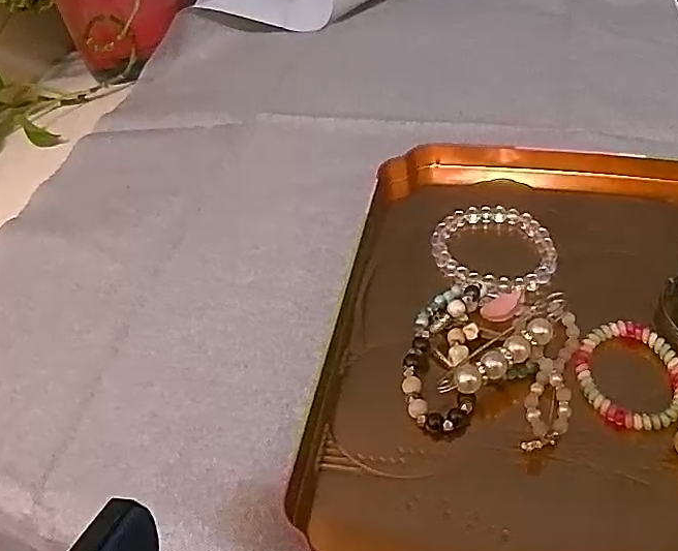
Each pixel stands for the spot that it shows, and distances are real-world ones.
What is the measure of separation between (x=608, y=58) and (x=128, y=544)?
0.498 metres

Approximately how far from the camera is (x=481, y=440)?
243mm

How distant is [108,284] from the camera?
1.166 feet

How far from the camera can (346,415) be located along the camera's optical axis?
26.3cm

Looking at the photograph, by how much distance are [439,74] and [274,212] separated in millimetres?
191

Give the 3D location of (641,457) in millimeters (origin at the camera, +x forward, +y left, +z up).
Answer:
(222, -117, -71)

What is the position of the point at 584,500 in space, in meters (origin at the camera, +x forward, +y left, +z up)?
(0.214, -0.090, -0.084)

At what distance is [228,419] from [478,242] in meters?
0.155

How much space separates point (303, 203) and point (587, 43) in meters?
0.298

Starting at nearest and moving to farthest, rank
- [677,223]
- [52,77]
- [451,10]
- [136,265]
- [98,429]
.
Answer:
[98,429]
[677,223]
[136,265]
[451,10]
[52,77]

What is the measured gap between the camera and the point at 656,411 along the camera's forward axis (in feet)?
0.769

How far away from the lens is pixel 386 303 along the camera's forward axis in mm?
306

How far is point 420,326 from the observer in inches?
11.20

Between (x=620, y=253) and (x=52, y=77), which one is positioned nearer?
(x=620, y=253)

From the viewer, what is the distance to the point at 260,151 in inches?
16.88

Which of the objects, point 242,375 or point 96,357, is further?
point 96,357

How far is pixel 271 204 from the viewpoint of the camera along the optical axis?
0.381 m
